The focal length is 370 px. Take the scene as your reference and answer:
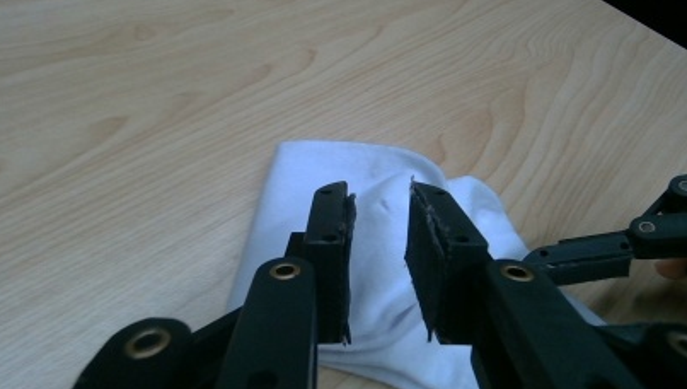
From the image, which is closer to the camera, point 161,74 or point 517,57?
point 161,74

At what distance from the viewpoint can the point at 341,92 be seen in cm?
21.7

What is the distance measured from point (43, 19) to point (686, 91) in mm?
461

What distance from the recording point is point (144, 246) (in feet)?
0.47

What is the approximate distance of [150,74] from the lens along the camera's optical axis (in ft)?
0.64

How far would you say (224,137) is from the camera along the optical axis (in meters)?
0.18

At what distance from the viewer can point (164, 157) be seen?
0.17 meters

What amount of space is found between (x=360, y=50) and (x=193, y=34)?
104 mm

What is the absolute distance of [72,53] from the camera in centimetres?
19.1

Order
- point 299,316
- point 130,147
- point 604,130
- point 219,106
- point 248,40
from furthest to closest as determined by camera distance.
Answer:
point 604,130
point 248,40
point 219,106
point 130,147
point 299,316

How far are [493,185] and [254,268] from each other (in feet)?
0.44

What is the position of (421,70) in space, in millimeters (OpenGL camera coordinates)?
(52, 82, -246)

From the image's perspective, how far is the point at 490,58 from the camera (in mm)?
273

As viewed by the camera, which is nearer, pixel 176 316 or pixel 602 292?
pixel 176 316

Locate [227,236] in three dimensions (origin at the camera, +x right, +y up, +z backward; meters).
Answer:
(-0.048, -0.017, -0.152)

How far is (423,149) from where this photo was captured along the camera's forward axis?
8.03 inches

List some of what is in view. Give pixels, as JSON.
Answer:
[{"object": "sock", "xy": [382, 183]}]

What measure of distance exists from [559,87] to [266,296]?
0.28 metres
